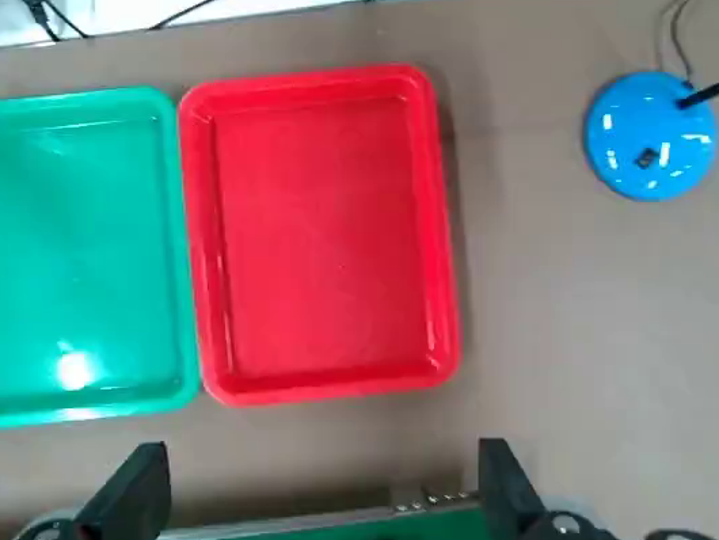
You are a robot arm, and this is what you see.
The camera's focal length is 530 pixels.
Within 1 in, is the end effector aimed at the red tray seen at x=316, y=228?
No
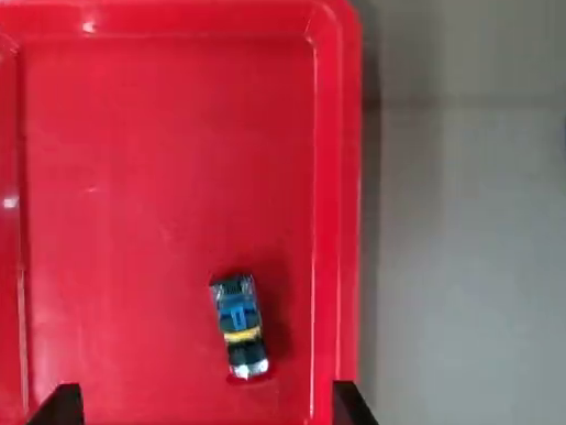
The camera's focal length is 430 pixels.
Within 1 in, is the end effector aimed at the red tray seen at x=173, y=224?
No
